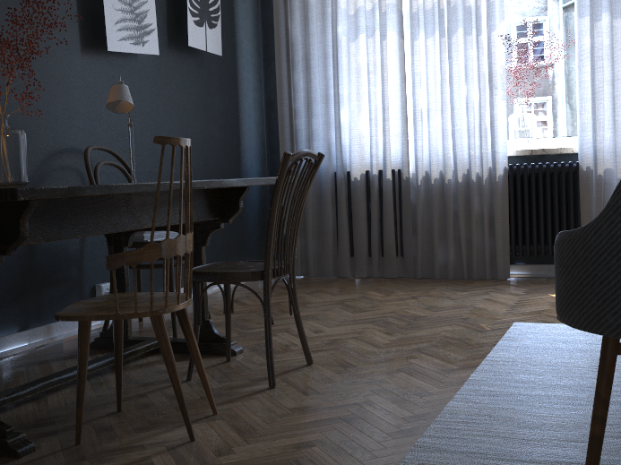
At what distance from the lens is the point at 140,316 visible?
217 centimetres

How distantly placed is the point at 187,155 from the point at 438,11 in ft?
10.8

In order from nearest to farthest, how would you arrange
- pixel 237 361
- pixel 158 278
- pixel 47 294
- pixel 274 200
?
pixel 274 200 → pixel 237 361 → pixel 47 294 → pixel 158 278

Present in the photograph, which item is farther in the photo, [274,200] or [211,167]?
[211,167]

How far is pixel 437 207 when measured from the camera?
523 cm

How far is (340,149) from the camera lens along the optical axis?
5.48 metres

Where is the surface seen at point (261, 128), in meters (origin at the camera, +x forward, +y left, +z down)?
(5.84, 0.36, -0.76)

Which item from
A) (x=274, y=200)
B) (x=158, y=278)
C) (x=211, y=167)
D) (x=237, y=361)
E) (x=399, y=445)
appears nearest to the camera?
(x=399, y=445)

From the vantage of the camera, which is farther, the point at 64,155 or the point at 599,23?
the point at 599,23

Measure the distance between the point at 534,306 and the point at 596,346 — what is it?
0.96 metres

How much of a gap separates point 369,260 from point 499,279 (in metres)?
0.91

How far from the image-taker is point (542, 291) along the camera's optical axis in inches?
180

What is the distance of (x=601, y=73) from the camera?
4750mm

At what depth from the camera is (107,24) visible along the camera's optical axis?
13.3 feet

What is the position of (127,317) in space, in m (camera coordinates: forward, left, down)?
(2.16, 0.49, 0.23)

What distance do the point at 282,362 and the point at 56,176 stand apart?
1.53 metres

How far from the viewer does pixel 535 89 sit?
17.5 ft

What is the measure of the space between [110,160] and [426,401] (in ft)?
7.25

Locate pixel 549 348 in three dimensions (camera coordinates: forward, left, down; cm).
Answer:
(314, -95, 46)

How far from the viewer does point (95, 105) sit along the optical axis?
4.10 meters

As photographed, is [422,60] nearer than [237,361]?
No

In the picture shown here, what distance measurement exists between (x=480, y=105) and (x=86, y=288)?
8.74ft

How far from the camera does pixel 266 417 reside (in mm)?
2412
